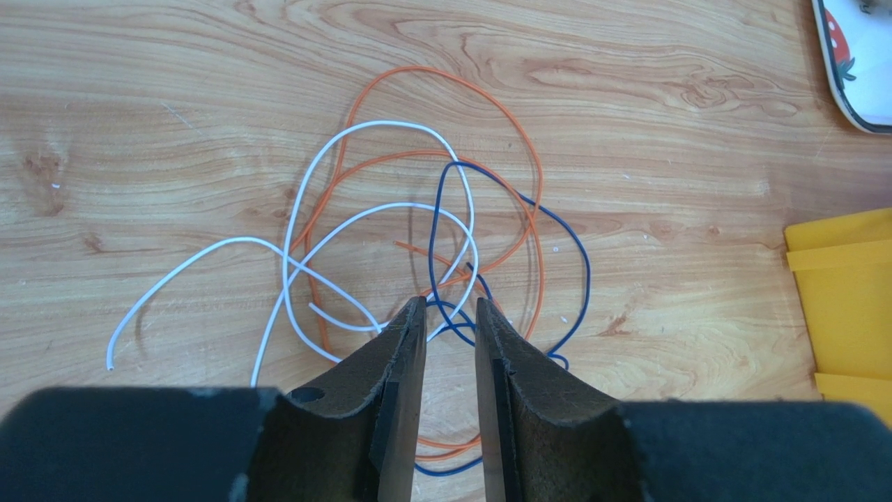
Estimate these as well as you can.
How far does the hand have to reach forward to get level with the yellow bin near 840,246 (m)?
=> Moving straight along its axis, the tool tip reaches the level of the yellow bin near 840,246 after 0.117 m.
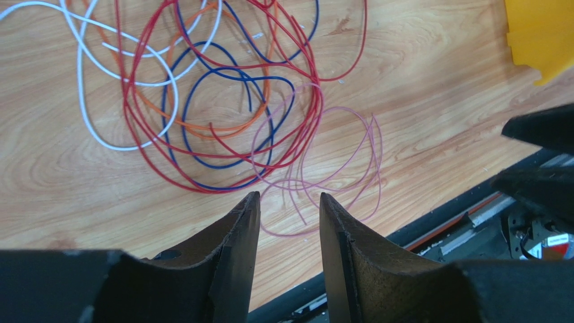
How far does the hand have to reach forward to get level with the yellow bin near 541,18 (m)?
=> Moving straight along its axis, the tool tip reaches the level of the yellow bin near 541,18 after 0.215 m.
